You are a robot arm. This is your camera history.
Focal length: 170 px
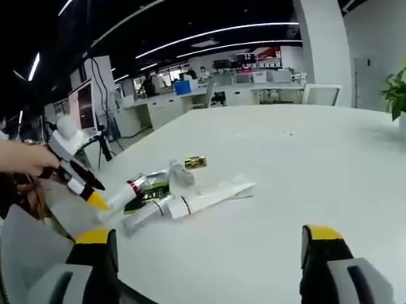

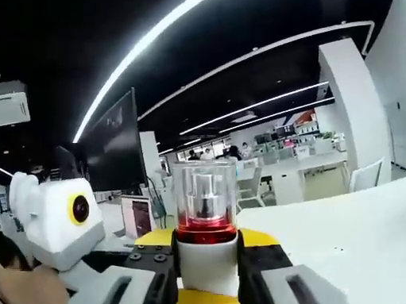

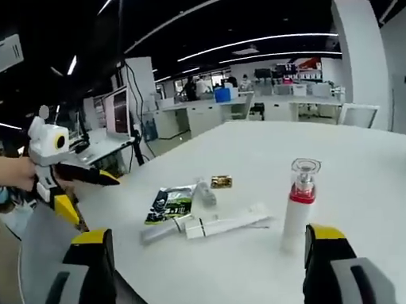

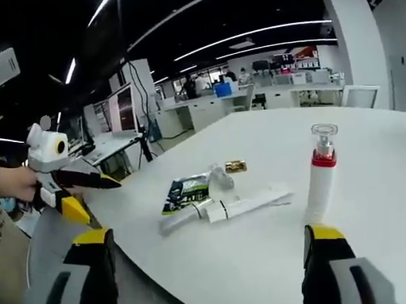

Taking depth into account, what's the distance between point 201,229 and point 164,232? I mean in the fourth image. It comes to 8.2 centimetres.
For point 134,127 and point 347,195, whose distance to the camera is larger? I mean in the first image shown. Point 134,127 is farther.
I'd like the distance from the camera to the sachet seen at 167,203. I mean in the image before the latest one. Approximately 44.2 centimetres.
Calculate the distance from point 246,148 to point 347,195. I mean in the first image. Around 33.9 centimetres.
